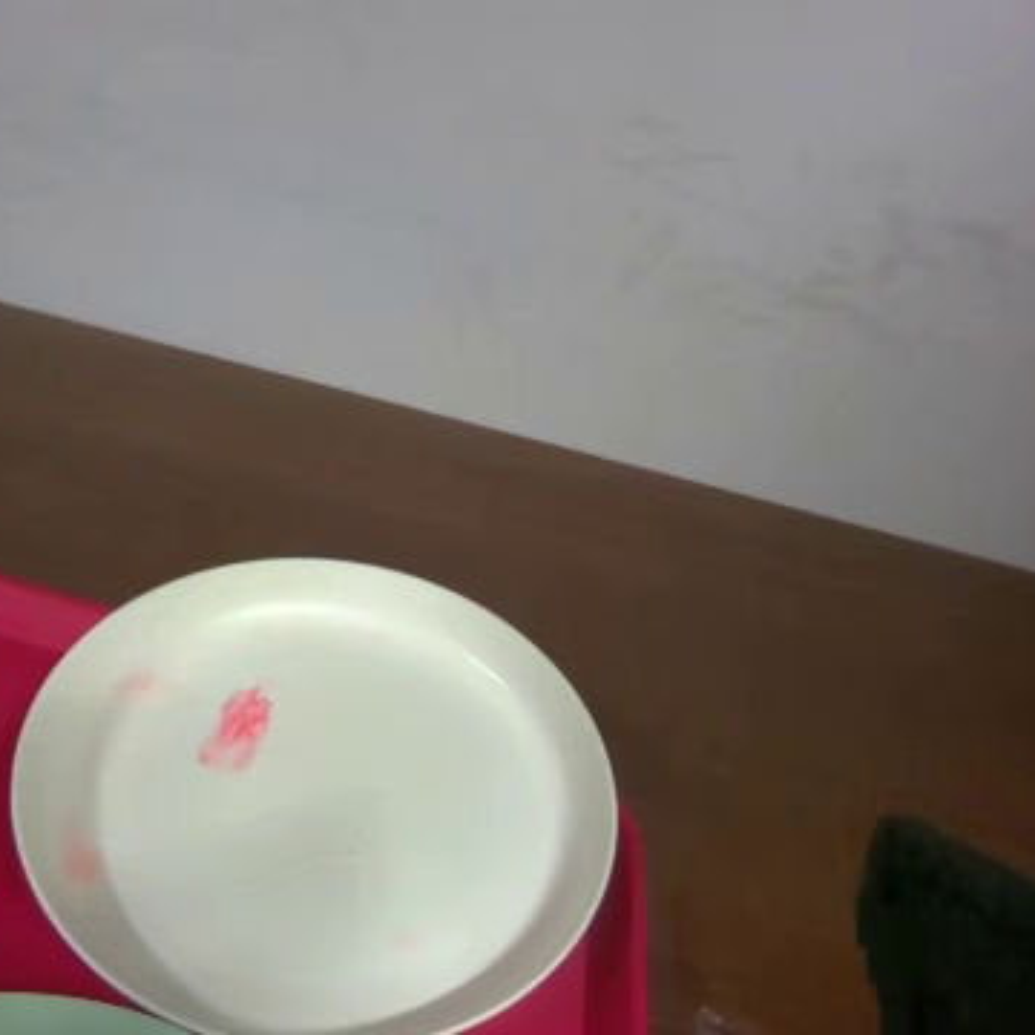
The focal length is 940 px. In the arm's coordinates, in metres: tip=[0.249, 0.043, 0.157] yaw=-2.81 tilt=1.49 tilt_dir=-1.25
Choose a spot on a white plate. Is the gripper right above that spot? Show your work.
White plate: at (317, 792)
Where the gripper would land: below the image
Offset right in the image ≈ -0.003 m
Offset up in the image ≈ 0.158 m
Image right, in the arm's axes = (cos(yaw), sin(yaw)) = (cos(-2.81), sin(-2.81)) = (-0.946, -0.326)
Image up, in the arm's axes = (-sin(yaw), cos(yaw)) = (0.326, -0.946)
Move = offset right × image right + offset up × image up = -0.003 × (-0.946, -0.326) + 0.158 × (0.326, -0.946) = (0.054, -0.148) m
New position = tip + move = (0.249, 0.043) + (0.054, -0.148) = (0.303, -0.105) m
Distance to move = √(0.054² + (-0.148)²) = 0.158 m
Lined up (within 0.02 m)? 0.158 ≥ 0.02, so no
